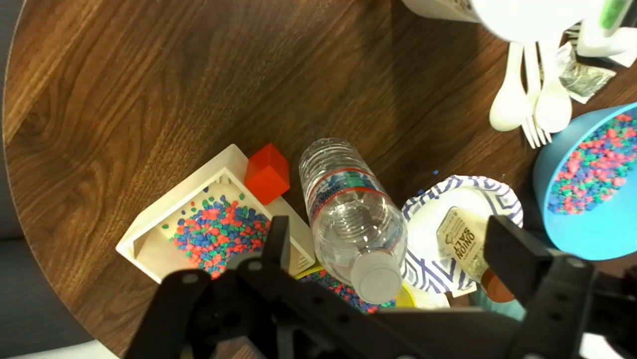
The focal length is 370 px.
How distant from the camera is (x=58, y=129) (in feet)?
1.12

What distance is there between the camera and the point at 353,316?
8.6 centimetres

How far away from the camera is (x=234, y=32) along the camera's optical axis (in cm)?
32.2

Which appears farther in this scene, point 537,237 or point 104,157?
point 537,237

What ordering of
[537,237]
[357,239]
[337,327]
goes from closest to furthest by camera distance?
[337,327], [357,239], [537,237]

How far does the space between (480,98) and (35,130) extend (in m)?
0.43

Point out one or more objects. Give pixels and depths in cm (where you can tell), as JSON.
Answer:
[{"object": "salt jar", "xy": [460, 239], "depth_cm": 38.7}, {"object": "red block", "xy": [267, 175], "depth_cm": 31.8}, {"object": "patterned paper bowl", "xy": [487, 192], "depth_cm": 39.2}, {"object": "water bottle", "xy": [351, 210]}, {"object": "wooden box", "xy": [181, 200], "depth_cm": 32.0}]

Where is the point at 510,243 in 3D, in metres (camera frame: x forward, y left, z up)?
(0.139, -0.072, -0.023)

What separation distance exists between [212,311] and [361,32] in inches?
11.51

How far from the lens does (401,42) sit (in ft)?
1.12

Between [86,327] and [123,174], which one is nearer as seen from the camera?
[123,174]

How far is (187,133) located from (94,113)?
0.08 meters

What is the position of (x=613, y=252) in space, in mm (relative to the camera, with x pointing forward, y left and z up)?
(405, -325, -78)

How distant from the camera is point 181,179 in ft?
1.24

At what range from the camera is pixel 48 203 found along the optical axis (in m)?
0.37

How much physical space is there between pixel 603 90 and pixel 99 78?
0.50m

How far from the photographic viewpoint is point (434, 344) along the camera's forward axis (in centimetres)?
8.5

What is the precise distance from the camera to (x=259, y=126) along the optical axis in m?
0.36
